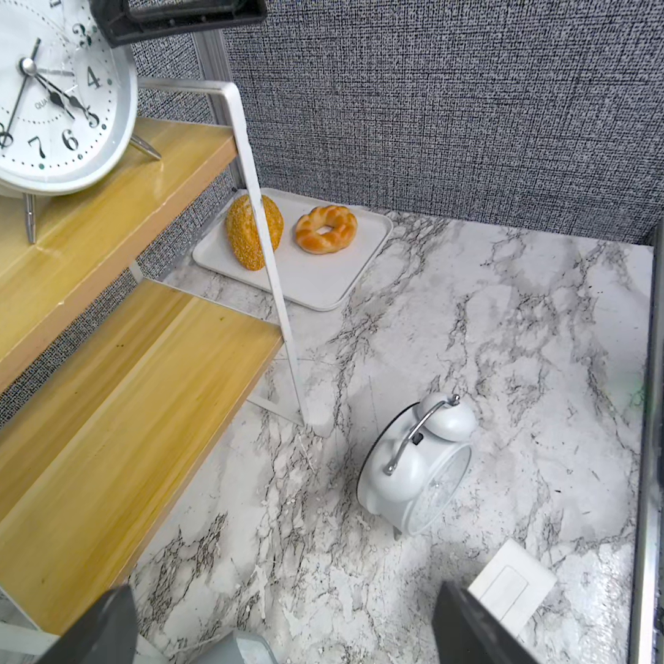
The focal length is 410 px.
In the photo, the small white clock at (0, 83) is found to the left of the gripper.
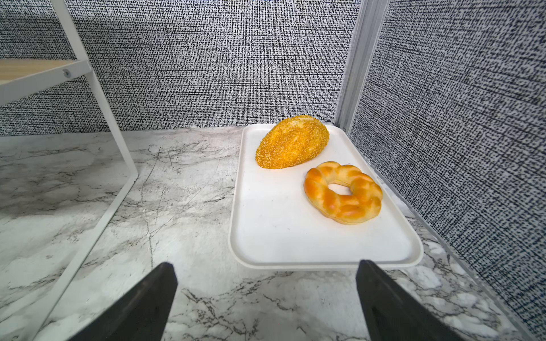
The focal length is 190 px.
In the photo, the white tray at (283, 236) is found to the right of the gripper.
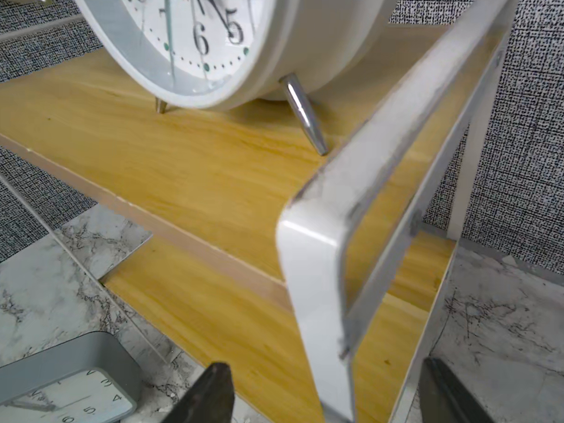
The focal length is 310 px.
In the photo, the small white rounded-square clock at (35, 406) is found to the left of the gripper.
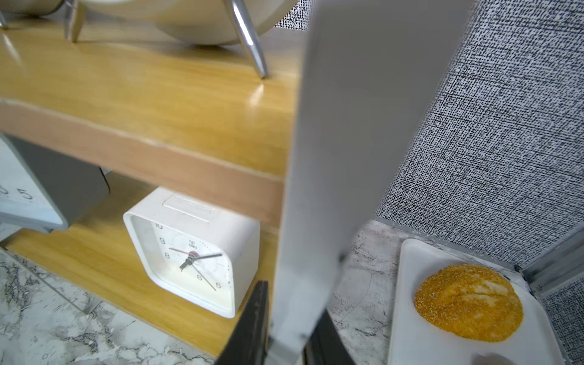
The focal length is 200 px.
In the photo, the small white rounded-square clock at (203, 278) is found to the left of the gripper.
